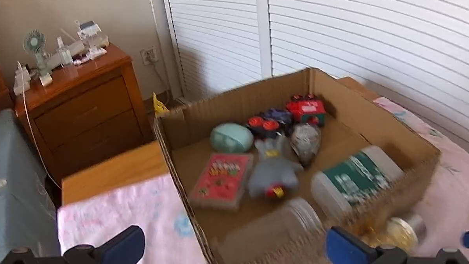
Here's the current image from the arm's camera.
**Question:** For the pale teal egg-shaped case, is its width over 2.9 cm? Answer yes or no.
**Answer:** yes

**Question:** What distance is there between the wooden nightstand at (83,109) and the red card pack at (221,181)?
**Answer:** It comes to 81.6 cm.

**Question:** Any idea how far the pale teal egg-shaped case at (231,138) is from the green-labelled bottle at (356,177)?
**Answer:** They're about 14.3 cm apart.

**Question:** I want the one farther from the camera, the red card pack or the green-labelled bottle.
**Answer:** The red card pack is deeper.

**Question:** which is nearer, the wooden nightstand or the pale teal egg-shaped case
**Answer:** The pale teal egg-shaped case is closest.

